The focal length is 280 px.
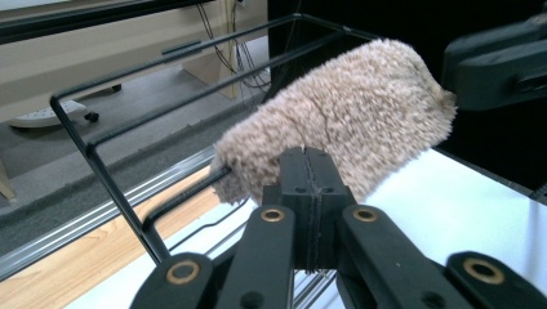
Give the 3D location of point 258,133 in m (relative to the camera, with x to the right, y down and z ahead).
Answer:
(-0.006, -0.008, 0.109)

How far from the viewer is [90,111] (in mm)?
1532

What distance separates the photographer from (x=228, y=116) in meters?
1.623

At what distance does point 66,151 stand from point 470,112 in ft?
6.011

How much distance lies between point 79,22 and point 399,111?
91.0 centimetres

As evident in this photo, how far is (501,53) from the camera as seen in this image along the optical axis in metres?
0.127

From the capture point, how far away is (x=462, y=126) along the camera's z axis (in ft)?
3.770

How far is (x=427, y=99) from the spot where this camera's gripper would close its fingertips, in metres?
0.092

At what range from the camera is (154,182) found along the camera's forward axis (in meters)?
1.253

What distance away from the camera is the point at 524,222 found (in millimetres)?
404

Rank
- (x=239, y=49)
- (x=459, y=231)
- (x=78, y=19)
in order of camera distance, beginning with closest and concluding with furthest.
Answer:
(x=459, y=231)
(x=78, y=19)
(x=239, y=49)

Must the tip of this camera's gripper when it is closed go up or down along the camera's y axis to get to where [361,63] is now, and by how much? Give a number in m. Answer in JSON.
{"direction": "up", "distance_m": 0.056}

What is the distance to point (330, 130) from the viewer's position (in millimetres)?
121

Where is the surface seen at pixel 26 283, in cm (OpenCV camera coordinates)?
(-30.5, 16.0, 34.4)

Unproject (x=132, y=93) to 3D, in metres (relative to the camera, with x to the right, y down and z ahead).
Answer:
(-0.905, -0.393, 1.779)

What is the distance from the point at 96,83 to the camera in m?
0.154

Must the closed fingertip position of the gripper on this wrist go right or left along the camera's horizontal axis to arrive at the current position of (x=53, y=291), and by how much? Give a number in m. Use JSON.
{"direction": "left", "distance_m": 0.277}

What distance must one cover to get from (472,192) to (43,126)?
75.17 inches

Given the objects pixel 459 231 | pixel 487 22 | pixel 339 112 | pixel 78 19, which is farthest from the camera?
pixel 487 22

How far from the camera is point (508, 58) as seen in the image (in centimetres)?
11.7

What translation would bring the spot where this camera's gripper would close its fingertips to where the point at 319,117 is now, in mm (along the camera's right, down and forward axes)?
(10, -23, 6)

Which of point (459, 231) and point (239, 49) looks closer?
point (459, 231)

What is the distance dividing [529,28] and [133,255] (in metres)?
0.439

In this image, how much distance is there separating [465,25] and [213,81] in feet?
4.413

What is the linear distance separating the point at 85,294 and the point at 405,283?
38.7 centimetres

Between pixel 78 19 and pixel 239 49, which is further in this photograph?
pixel 239 49

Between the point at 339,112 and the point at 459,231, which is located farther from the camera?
the point at 459,231
